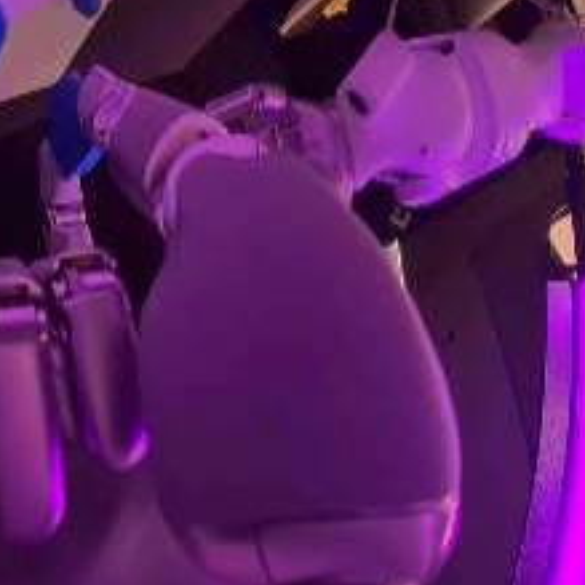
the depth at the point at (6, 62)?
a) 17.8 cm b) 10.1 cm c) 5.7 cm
a
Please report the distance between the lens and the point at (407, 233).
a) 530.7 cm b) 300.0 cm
b
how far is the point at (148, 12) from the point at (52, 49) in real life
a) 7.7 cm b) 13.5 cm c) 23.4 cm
b
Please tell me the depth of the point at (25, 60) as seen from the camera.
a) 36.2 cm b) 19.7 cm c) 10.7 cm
b
